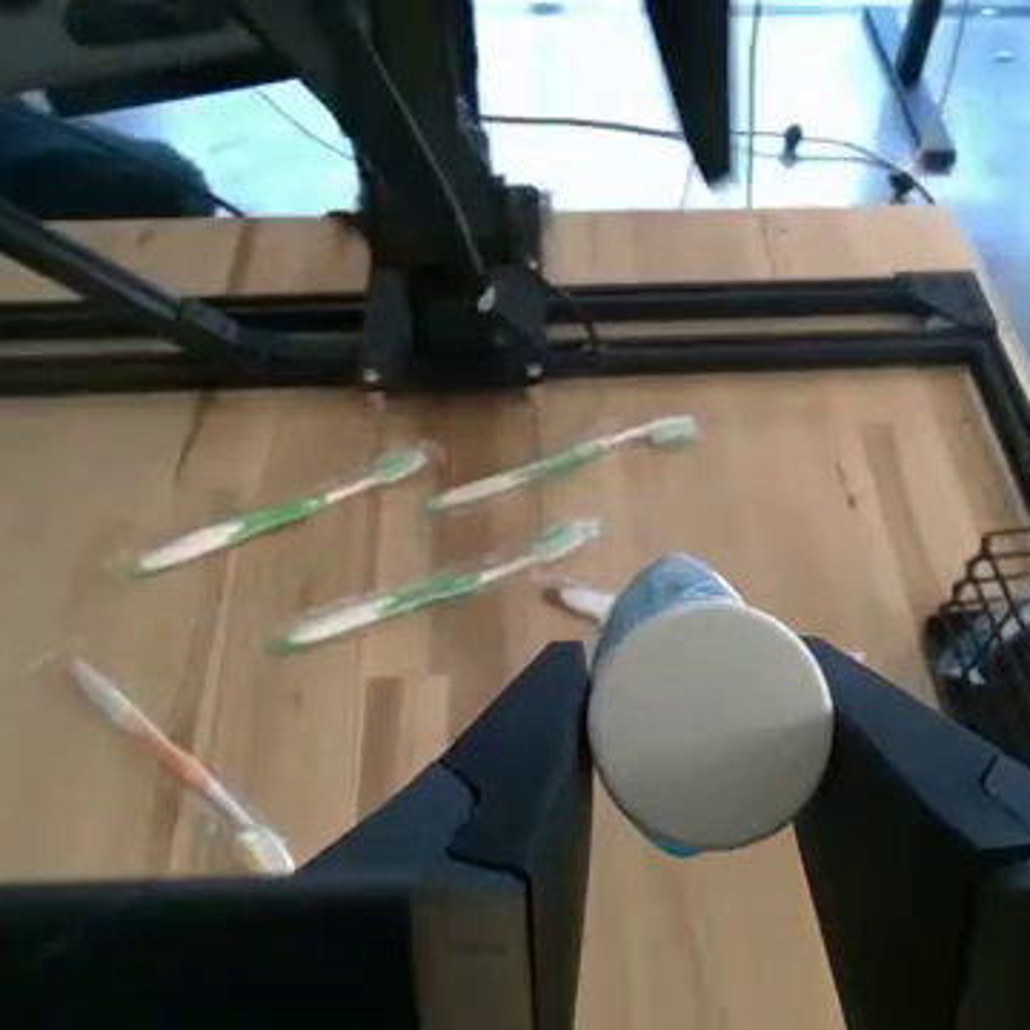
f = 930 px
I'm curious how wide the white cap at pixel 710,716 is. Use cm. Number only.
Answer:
2.2
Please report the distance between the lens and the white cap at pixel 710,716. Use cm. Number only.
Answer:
8.2
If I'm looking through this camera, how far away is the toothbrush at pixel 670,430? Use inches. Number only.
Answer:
24.3
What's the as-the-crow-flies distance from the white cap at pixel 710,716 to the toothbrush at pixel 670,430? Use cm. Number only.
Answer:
54.0
